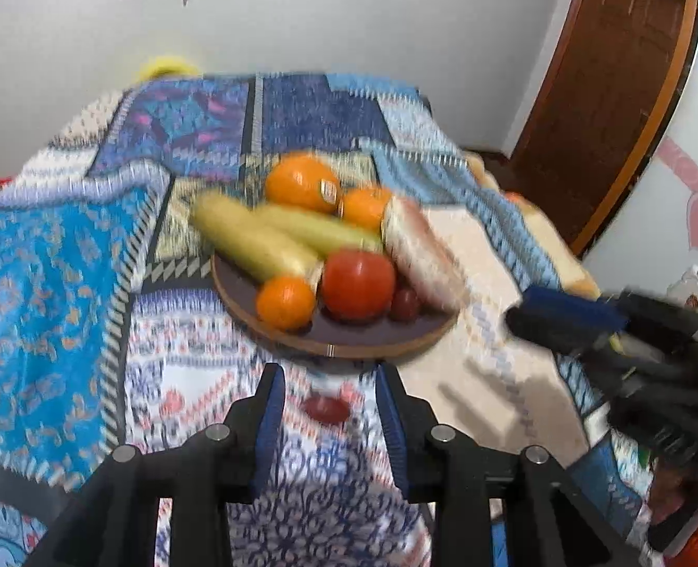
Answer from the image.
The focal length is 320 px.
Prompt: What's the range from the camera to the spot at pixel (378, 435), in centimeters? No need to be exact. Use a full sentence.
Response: The camera sees the spot at pixel (378, 435) at a depth of 17 cm.

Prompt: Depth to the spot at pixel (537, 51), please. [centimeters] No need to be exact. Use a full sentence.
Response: Relative to the camera, the spot at pixel (537, 51) sits at a depth of 137 cm.

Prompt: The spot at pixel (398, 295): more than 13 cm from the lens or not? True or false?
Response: True

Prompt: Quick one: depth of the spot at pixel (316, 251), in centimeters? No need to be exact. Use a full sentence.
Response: The spot at pixel (316, 251) sits 23 cm from the camera.

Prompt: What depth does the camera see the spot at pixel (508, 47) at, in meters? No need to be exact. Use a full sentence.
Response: Measured from the camera, the spot at pixel (508, 47) is 1.31 m away.

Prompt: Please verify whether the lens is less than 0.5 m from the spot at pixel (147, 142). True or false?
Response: True

